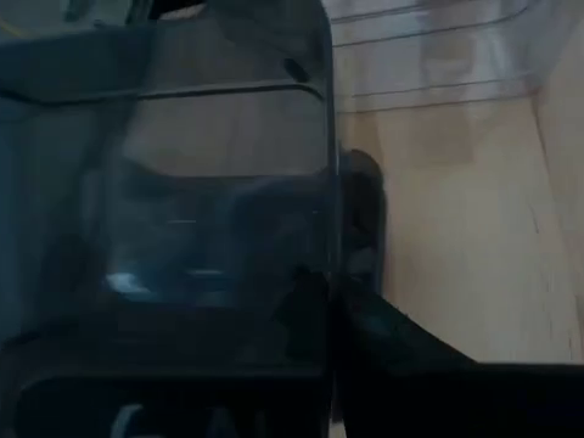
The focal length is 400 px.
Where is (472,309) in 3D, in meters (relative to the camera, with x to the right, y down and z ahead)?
(0.120, 0.060, 0.259)

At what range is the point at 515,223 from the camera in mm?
275

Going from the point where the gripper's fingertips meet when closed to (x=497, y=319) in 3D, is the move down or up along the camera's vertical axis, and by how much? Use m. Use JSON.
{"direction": "down", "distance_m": 0.045}

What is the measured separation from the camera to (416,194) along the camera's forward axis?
0.31 metres

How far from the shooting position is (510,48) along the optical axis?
29.1cm

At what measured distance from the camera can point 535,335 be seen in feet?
0.79

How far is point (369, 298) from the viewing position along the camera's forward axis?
8.5 centimetres

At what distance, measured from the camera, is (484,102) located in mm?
324

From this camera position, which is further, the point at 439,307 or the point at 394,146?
the point at 394,146

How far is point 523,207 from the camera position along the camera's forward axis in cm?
27.7

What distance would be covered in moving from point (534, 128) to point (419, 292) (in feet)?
0.52

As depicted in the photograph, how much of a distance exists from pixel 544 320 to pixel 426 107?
0.626ft

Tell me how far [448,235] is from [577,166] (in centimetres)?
10.5

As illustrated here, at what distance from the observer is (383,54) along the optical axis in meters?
0.31

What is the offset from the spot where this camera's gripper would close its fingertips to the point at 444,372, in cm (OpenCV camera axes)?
(0.7, -0.1, -6.2)

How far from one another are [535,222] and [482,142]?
7.6 centimetres

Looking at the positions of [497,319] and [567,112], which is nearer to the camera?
[497,319]

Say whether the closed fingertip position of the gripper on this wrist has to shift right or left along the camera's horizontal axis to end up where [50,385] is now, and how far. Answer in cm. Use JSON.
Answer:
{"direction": "left", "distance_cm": 3.2}

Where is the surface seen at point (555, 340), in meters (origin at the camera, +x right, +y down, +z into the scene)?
(0.162, 0.074, 0.238)

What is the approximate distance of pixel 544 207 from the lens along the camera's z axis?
0.27 metres

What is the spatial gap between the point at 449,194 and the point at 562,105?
0.379 ft

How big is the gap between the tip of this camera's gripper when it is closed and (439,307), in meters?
0.18

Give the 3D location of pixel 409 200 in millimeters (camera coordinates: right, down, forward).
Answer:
(91, -15, 306)

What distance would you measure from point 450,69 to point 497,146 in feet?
0.23

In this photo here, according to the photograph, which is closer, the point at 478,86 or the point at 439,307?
the point at 439,307
